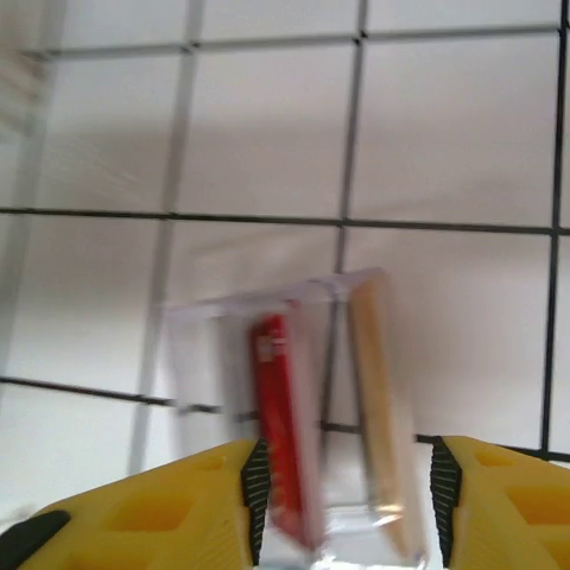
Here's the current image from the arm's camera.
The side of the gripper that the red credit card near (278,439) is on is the left.
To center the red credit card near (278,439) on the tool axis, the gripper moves 0.03 meters left and 0.06 meters down.
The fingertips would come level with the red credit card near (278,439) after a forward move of 0.07 meters.
